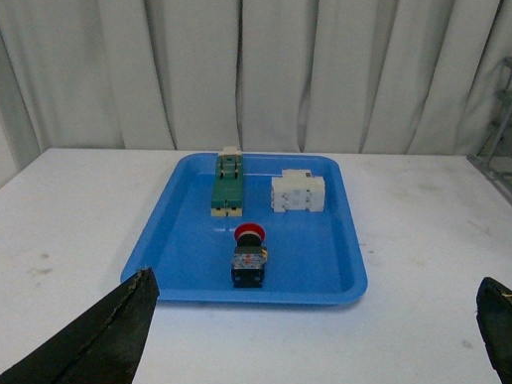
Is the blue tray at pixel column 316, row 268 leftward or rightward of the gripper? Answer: right
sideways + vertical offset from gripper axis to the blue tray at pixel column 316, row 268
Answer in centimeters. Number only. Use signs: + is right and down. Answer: [4.2, 25.5]
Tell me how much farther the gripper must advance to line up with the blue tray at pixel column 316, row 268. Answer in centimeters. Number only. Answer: 29.3
